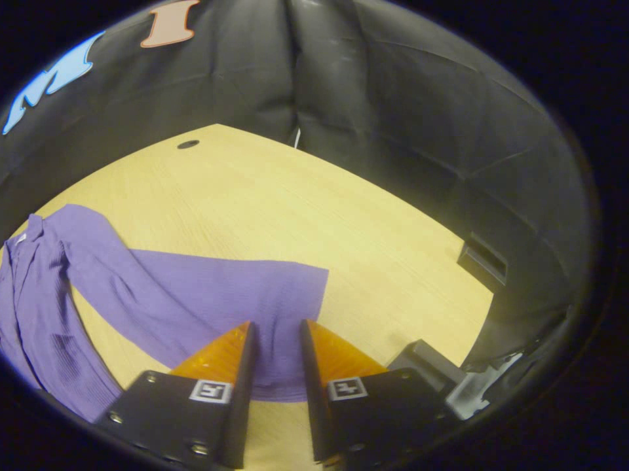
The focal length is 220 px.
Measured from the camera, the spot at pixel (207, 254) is 17.6 cm away.
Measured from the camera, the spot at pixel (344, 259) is 19.1 cm away.
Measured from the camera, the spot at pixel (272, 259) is 18.1 cm away.
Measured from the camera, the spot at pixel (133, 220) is 19.3 cm away.
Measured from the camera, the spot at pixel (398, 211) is 25.5 cm away.
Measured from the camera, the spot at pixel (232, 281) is 16.1 cm away.
